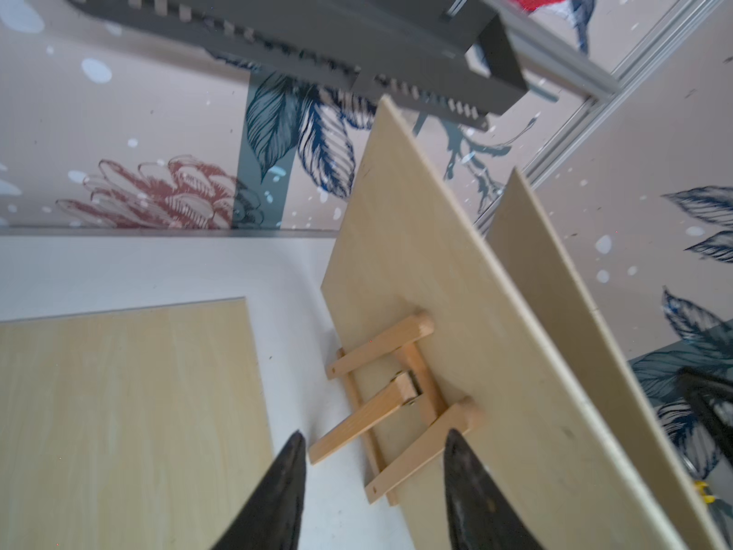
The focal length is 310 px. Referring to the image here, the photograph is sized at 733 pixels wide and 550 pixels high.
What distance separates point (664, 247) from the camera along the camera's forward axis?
0.538m

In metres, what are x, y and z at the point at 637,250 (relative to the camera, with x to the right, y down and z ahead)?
(0.516, -0.044, 0.574)

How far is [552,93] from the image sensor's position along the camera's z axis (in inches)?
22.91

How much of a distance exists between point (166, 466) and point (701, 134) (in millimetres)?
878

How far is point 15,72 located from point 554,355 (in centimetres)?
52.3

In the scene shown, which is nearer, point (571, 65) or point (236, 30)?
point (236, 30)

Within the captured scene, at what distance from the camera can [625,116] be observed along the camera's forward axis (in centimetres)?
59.0

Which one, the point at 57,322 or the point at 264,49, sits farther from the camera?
the point at 57,322

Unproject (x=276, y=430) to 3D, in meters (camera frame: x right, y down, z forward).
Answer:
(-0.113, 0.183, 0.396)

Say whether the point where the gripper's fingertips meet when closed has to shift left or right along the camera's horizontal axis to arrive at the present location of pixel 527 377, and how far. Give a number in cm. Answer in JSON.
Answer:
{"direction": "right", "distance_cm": 9.0}

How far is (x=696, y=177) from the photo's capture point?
19.64 inches

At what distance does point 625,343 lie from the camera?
0.606m

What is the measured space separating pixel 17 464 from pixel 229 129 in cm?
39.8

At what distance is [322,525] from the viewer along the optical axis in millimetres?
366

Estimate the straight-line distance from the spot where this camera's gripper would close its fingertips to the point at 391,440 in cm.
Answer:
28.4

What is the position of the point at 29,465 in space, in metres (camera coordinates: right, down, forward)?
(-0.307, 0.162, 0.291)

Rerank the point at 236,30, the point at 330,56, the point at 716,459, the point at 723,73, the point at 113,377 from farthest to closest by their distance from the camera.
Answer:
the point at 716,459, the point at 723,73, the point at 113,377, the point at 330,56, the point at 236,30

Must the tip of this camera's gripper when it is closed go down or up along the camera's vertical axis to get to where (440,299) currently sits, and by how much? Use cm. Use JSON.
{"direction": "up", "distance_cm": 3.2}

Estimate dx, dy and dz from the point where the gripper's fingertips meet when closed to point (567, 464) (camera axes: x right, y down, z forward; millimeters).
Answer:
(106, 46, 69)

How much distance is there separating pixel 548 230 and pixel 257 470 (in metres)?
0.402

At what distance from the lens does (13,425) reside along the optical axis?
0.301 m

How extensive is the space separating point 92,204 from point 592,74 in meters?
0.808

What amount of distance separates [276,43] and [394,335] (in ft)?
0.774

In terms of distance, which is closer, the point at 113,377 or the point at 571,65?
the point at 113,377

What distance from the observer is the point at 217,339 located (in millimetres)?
419

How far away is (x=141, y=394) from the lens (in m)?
0.351

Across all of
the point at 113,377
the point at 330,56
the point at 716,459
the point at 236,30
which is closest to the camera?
the point at 236,30
